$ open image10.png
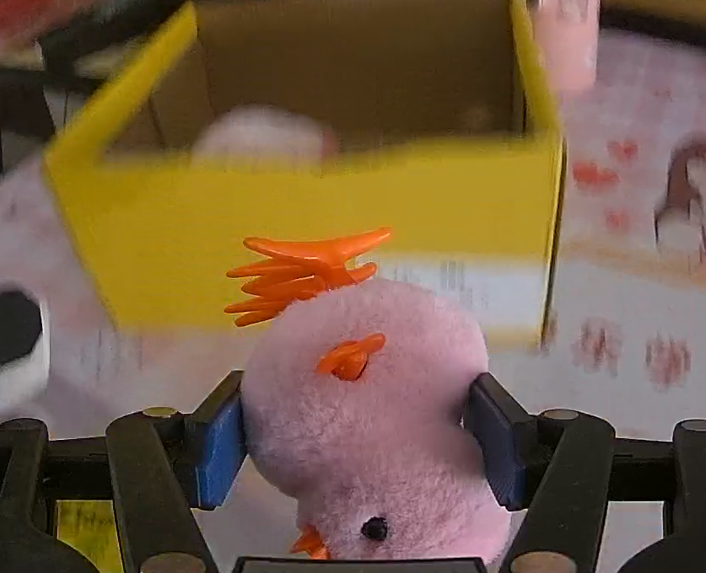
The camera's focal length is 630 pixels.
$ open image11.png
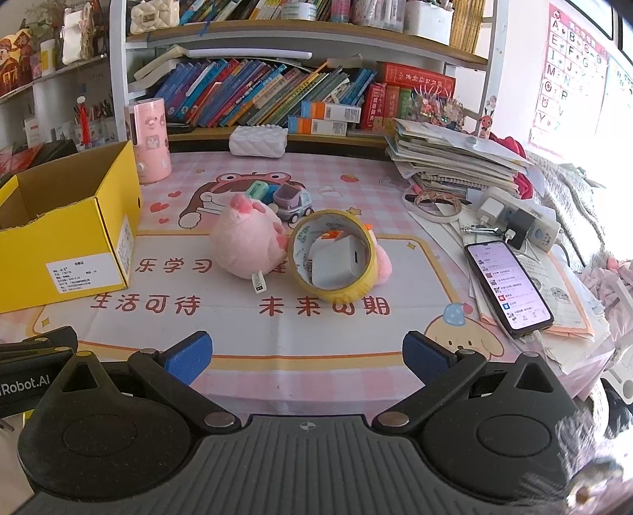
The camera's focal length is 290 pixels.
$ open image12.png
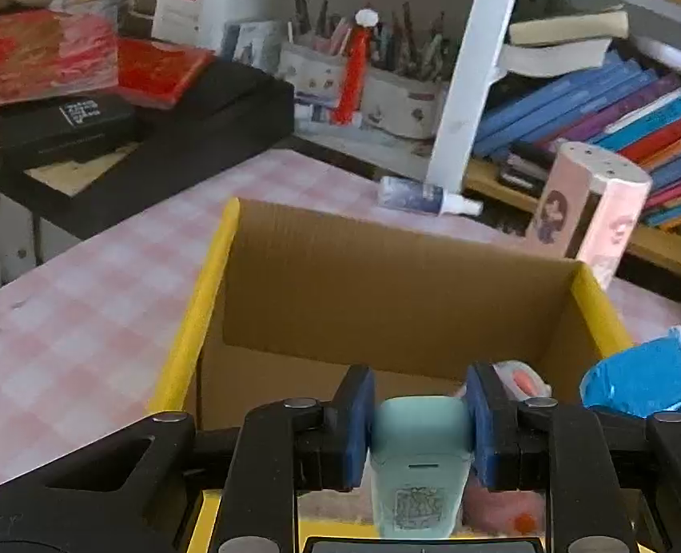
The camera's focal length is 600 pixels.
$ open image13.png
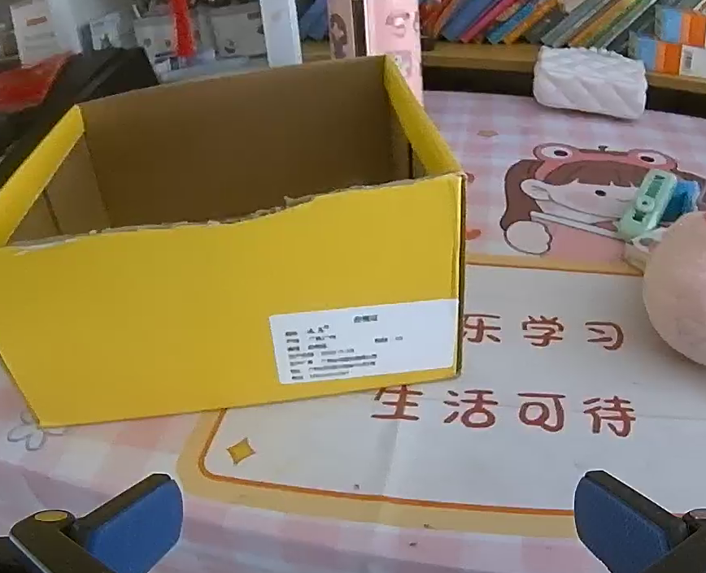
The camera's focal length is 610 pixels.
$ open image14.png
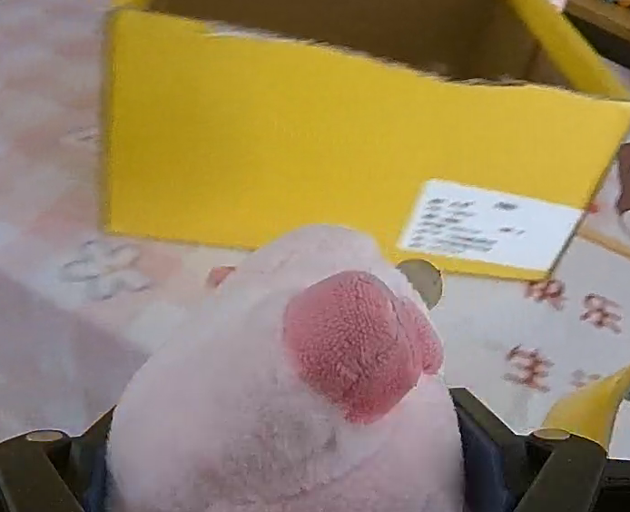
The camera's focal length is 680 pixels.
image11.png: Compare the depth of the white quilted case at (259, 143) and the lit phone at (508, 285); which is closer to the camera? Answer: the lit phone
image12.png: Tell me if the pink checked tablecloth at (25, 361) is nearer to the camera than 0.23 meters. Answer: nope
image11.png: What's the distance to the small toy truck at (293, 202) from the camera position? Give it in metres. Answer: around 0.402 meters
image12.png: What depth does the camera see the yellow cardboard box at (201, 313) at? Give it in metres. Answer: around 0.271 meters
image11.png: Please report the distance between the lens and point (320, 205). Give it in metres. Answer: around 0.467 meters
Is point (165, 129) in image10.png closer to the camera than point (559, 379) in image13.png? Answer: nope
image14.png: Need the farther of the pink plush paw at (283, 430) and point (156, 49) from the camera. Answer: point (156, 49)
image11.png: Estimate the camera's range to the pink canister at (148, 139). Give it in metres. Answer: around 0.456 meters
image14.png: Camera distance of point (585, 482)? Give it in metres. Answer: around 0.084 meters
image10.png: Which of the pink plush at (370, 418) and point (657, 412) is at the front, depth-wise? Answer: the pink plush at (370, 418)
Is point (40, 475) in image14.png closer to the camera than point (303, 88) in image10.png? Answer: yep
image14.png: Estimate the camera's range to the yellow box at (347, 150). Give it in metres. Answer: around 0.277 meters
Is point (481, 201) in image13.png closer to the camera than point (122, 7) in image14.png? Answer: nope
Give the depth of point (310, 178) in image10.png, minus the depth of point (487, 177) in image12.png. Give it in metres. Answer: -0.427 meters
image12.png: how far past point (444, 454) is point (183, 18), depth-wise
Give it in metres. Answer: around 0.714 meters
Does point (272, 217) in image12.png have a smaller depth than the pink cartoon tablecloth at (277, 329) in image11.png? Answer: nope
